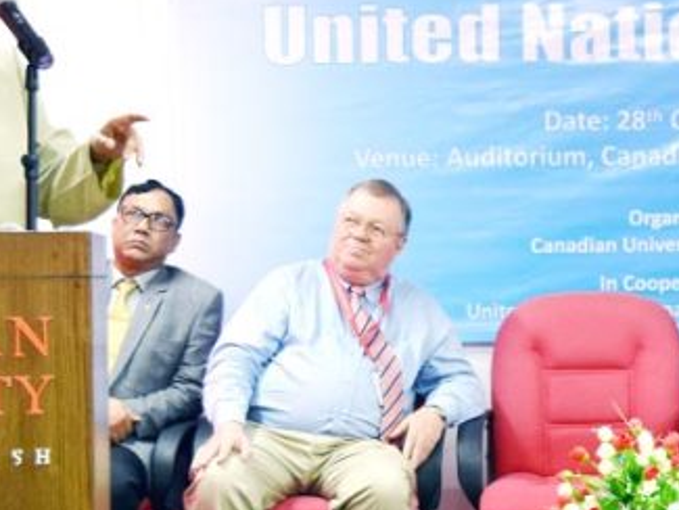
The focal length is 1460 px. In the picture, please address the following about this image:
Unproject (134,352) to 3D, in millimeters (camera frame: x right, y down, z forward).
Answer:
(-579, 281, 4361)

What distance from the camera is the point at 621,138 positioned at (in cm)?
454

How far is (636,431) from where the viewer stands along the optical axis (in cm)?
251

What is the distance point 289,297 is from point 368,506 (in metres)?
0.73

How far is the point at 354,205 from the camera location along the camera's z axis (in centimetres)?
428

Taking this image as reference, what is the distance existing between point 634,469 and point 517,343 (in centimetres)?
175

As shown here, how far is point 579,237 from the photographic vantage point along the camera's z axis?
4.55 metres

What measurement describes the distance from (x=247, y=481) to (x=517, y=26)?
1.68 meters

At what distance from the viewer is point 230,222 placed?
4717mm

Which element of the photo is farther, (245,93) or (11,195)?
(245,93)

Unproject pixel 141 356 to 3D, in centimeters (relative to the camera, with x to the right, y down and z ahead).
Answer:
(-56, 29, 435)

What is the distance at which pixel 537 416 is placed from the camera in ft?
13.8

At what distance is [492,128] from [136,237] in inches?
44.5

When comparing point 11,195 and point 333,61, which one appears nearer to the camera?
point 11,195

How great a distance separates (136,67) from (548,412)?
5.72 ft

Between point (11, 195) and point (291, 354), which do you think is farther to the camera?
point (291, 354)

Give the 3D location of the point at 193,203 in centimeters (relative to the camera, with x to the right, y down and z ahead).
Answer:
(-45, -16, 474)

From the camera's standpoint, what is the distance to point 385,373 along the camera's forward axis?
13.8 feet

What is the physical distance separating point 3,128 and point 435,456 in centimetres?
169

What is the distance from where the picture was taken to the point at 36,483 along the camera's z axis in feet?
7.27

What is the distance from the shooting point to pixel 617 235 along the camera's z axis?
4.53 m
